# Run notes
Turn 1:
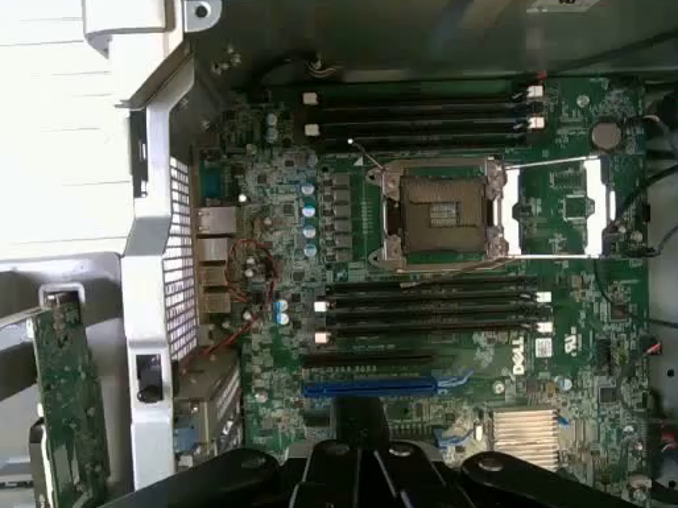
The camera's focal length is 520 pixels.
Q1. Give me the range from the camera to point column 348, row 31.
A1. 11.0 inches

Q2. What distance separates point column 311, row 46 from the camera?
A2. 11.8 inches

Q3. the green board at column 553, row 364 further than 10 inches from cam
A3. Yes

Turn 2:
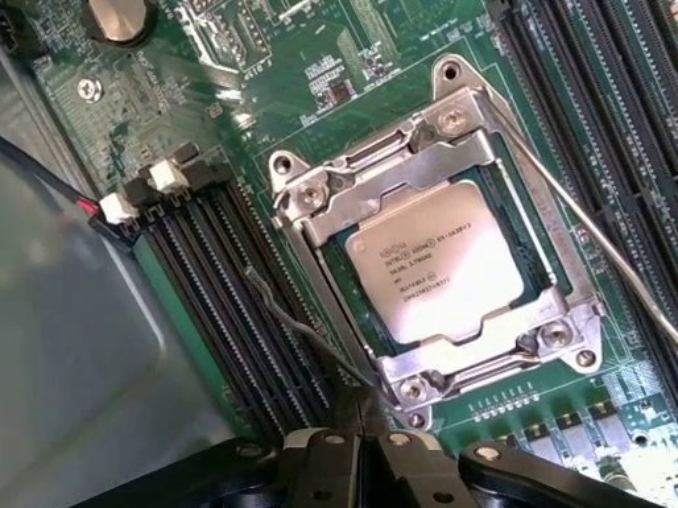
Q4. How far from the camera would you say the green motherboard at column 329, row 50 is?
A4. 6.1 inches

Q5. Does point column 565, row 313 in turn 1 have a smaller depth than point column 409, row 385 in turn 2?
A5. No

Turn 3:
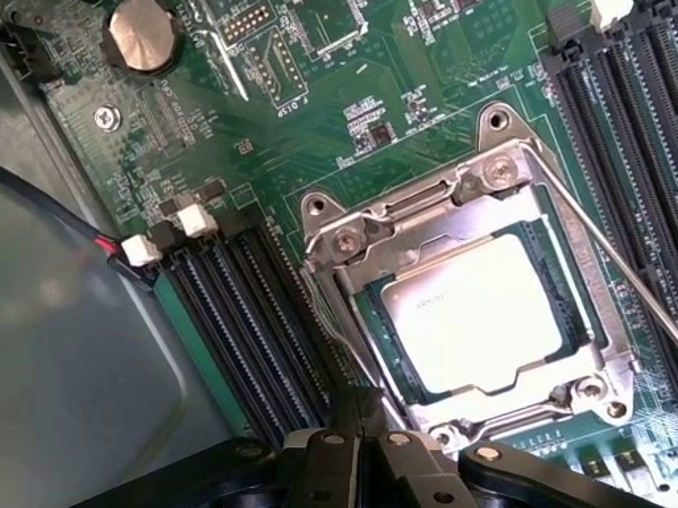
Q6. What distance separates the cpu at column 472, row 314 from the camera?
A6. 6.0 inches

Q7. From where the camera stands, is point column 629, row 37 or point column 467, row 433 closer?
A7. Point column 629, row 37

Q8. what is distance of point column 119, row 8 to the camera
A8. 5.8 inches

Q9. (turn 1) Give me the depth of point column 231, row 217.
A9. 13.0 inches

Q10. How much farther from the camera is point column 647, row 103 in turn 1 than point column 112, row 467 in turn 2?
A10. 9.7 inches

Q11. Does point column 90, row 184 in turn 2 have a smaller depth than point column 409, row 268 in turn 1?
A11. Yes

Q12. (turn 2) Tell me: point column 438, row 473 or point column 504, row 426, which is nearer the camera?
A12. Point column 438, row 473

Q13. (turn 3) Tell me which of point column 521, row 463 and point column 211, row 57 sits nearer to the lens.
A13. Point column 521, row 463

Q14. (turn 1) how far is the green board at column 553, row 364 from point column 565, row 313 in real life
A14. 1.5 inches

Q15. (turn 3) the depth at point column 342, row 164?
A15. 6.1 inches

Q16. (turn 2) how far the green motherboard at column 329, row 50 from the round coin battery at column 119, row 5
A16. 2.6 inches

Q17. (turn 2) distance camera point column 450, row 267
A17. 6.1 inches

